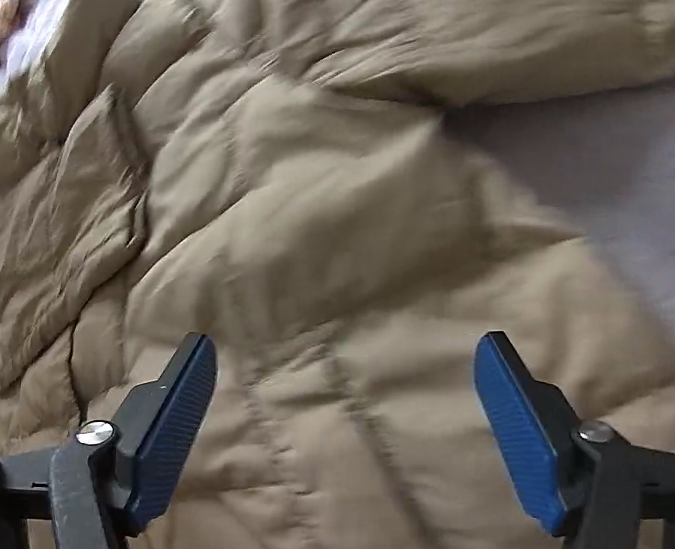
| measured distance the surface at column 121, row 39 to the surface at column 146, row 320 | 200 millimeters. |
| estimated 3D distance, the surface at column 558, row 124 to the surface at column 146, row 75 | 240 millimeters. |
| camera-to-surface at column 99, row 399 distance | 227 millimeters. |
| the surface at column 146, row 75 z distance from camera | 255 millimeters. |
